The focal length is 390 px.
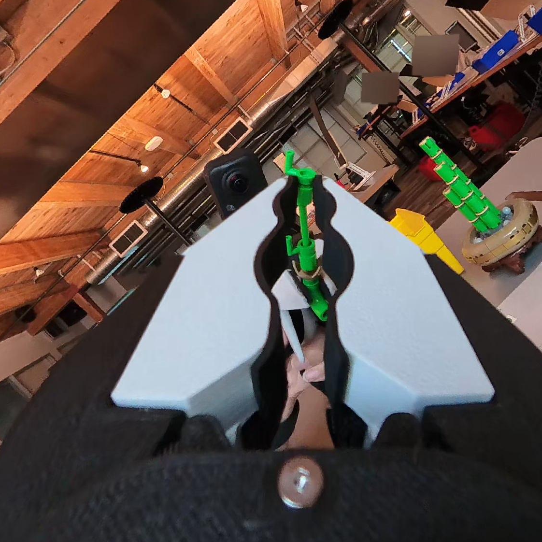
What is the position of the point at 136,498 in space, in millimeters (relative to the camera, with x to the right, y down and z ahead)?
(-16, 27, 56)

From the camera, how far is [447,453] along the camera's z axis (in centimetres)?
5.6

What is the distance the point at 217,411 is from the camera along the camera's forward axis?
7.3 centimetres

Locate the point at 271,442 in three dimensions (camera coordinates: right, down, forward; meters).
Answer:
(0.004, 0.128, 0.329)

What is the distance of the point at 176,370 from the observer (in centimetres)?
7.4

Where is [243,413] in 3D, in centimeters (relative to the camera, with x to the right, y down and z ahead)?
(-0.4, 2.6, 8.0)

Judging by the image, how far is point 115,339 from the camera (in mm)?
80

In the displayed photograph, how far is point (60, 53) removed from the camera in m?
2.861

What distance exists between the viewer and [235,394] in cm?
7.4

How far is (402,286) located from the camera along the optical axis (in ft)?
0.278

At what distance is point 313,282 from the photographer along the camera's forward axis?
0.600 ft

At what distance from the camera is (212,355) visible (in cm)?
7.5
